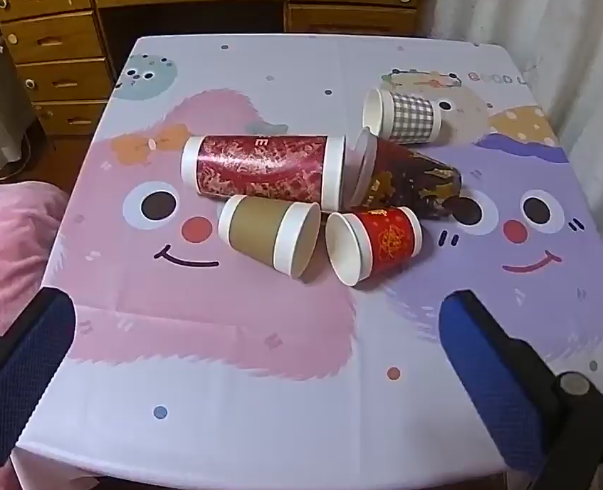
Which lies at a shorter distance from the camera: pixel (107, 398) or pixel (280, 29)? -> pixel (107, 398)
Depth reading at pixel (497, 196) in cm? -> 64.0 cm
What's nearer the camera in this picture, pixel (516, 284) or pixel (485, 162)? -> pixel (516, 284)
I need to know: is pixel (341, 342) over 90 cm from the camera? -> no
